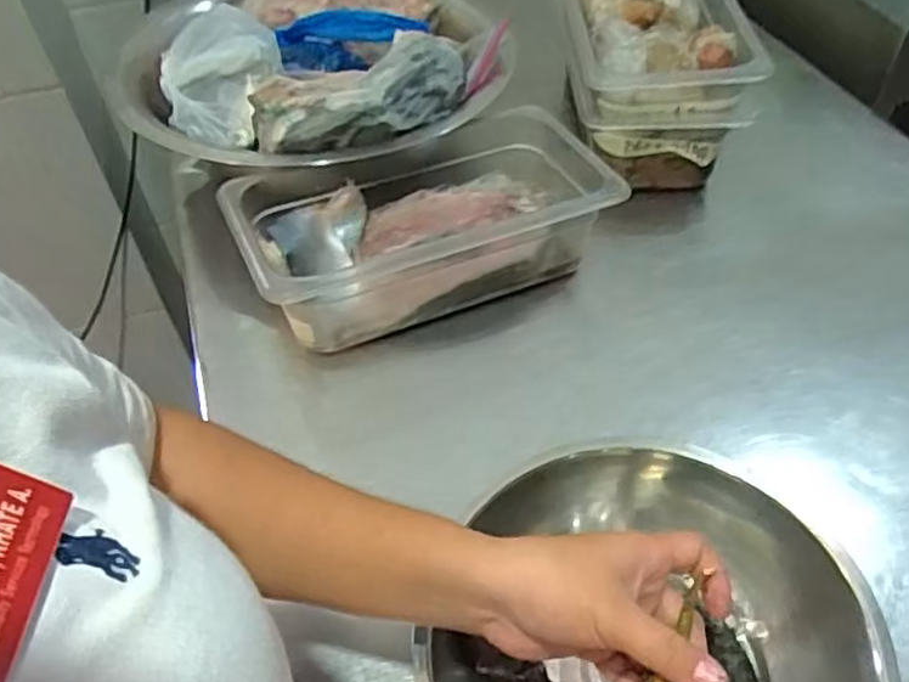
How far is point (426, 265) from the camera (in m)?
0.598
